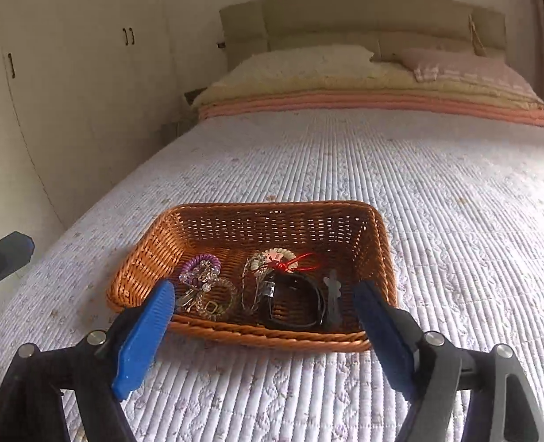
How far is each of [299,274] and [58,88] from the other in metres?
1.42

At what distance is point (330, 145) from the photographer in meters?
0.68

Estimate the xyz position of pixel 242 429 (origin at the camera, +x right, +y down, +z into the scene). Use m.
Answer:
(-0.024, 0.180, 0.184)

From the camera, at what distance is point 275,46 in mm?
1406

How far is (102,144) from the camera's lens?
4.160ft

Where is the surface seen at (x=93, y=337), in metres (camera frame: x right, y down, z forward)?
(-0.060, 0.040, 0.072)

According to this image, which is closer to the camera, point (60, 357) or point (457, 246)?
point (60, 357)

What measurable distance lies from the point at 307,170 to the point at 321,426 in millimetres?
477

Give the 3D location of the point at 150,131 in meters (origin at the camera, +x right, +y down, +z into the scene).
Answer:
(-0.822, -0.606, 1.653)

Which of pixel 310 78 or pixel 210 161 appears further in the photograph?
pixel 310 78

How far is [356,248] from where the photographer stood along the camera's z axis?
32.4 centimetres

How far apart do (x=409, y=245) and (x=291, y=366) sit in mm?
226

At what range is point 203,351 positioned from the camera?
0.839 ft

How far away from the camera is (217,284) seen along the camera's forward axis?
0.992ft

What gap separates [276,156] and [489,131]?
78.6 cm

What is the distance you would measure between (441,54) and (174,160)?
122.7 cm

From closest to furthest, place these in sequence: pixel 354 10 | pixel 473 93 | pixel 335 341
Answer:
pixel 335 341 < pixel 473 93 < pixel 354 10

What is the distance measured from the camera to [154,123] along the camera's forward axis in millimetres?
1676

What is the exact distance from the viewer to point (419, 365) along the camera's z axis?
0.219 ft

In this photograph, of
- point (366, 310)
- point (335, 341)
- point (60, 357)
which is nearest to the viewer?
point (60, 357)

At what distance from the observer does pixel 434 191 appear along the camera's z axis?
17.30 inches

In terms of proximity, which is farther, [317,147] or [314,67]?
[314,67]

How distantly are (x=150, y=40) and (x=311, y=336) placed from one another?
205.4 centimetres
